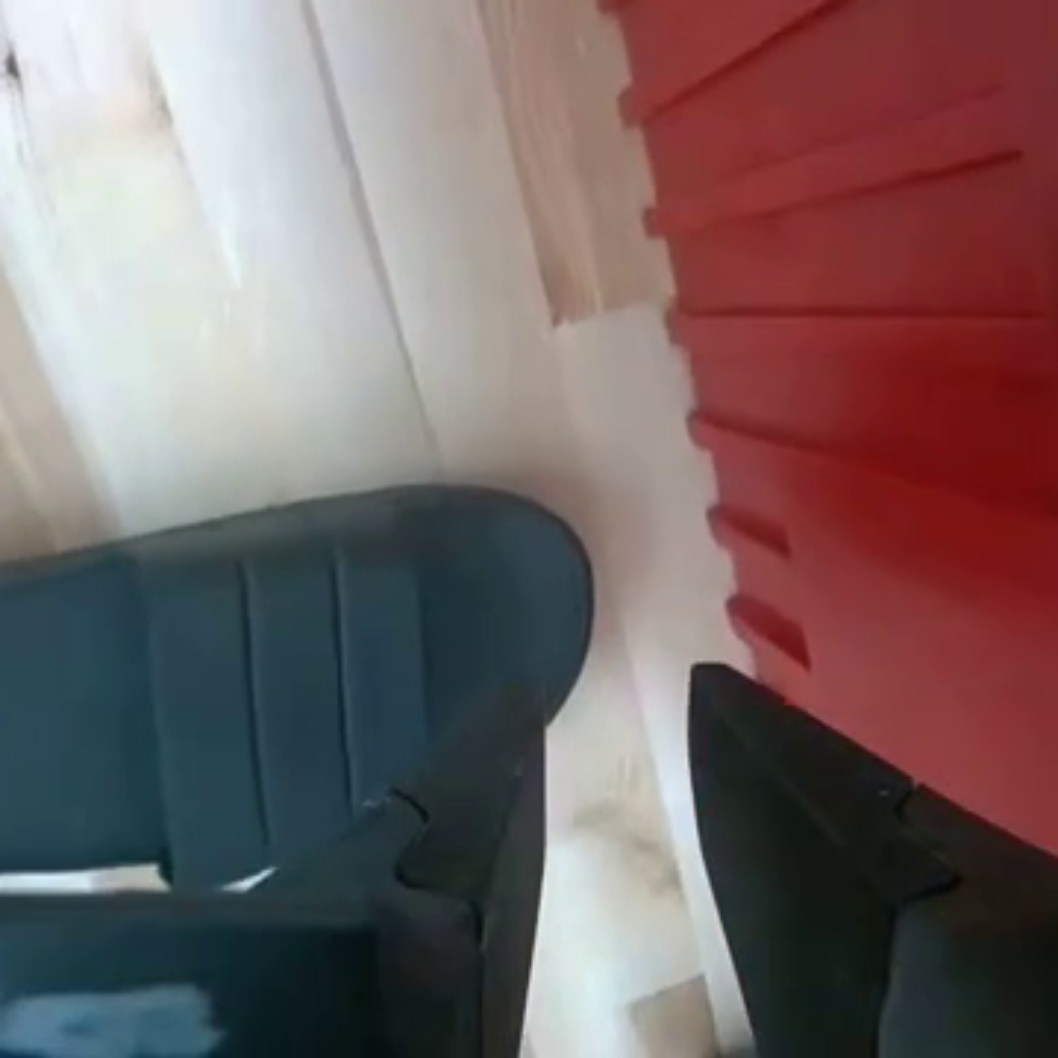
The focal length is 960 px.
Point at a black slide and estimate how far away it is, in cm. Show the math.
Pixel: (7, 677)
Opposite edges: (77, 554), (134, 863)
Span in the image = √((134 − 77)² + (863 − 554)²) = 314 px
Physical span ≈ 8.6 cm
Depth = focal length × physical span ÷ span in the image = 960 × 8.6 ÷ 314 = 26.3 cm
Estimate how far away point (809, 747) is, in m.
0.083
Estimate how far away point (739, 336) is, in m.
0.249
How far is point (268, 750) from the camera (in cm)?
22.7
